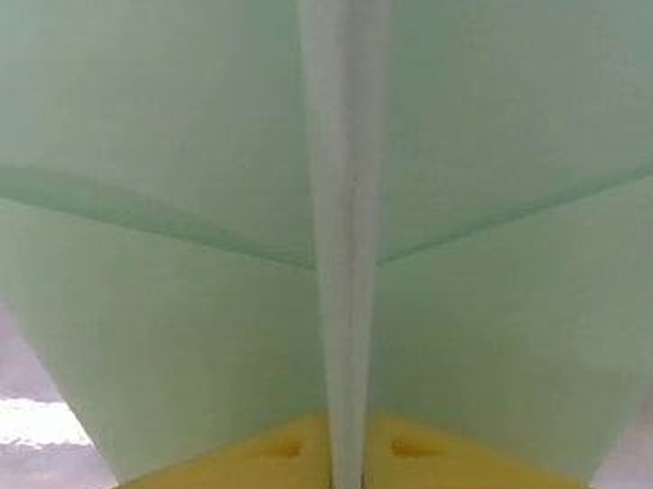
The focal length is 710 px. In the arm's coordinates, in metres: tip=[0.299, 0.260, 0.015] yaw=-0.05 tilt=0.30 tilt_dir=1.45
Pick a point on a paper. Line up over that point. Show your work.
Paper: pixel (372, 73)
Going straight down, the gripper lands at: (350, 418)
Error right in the image ≈ 0.003 m
Error up in the image ≈ 0.048 m
Image right, in the arm's axes = (cos(yaw), sin(yaw)) = (cos(-0.05), sin(-0.05)) = (0.999, -0.050)
Image up, in the arm's axes = (-sin(yaw), cos(yaw)) = (0.050, 0.999)
Move = error right × image right + error up × image up = 0.003 × (0.999, -0.050) + 0.048 × (0.050, 0.999) = (0.005, 0.048) m
New position = tip + move = (0.299, 0.260) + (0.005, 0.048) = (0.304, 0.308) m
Distance to move = √(0.005² + 0.048²) = 0.048 m
Lined up before the move (within 0.02 m)? 0.048 ≥ 0.02, so no
